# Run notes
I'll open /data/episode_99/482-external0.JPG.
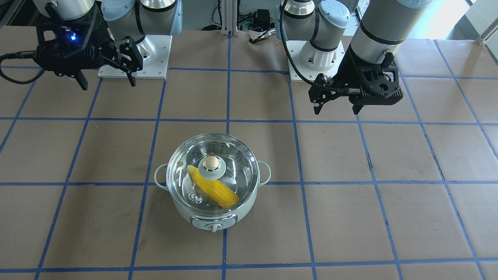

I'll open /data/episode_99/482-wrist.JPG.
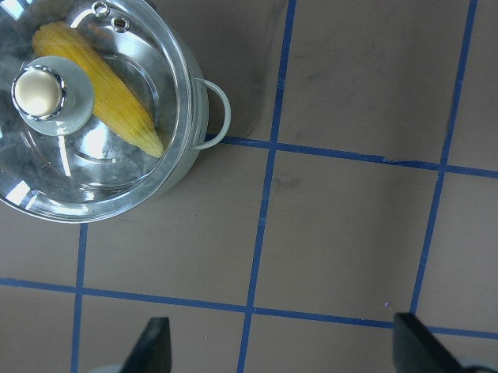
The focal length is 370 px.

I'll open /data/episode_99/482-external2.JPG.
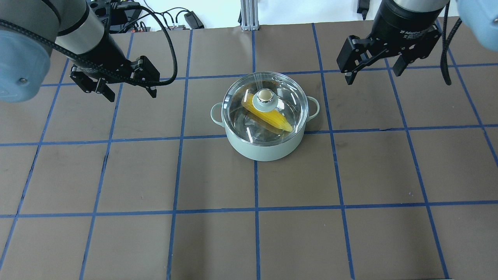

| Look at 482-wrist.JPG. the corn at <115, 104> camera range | 15.6 inches |
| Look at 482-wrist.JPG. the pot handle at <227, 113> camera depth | 14.6 inches |
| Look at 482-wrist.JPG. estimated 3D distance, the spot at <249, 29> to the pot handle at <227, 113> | 6.6 inches |
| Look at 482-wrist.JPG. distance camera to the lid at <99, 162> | 16.5 inches |
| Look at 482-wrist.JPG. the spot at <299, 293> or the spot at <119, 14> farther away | The spot at <299, 293> |
